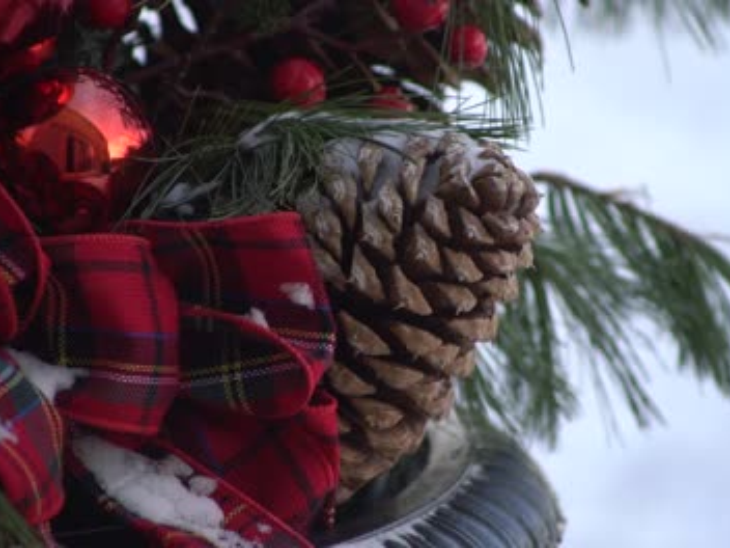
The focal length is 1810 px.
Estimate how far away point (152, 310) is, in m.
0.66
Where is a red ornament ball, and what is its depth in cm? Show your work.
Location: (71, 150)
Edge pixels: (69, 71), (73, 231)
Apparent span = sqrt((73 - 69)**2 + (231 - 71)**2) = 160 px
Real span ~ 6.0 cm
Depth = focal length * real span / apparent span = 1810 * 6.0 / 160 = 67.9 cm
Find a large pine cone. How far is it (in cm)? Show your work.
Location: (411, 279)
Edge pixels: (345, 499), (444, 133)
Apparent span = sqrt((444 - 345)**2 + (499 - 133)**2) = 379 px
Real span ~ 14.8 cm
Depth = focal length * real span / apparent span = 1810 * 14.8 / 379 = 70.7 cm
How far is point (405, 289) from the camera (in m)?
0.70
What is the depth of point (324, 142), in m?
0.72
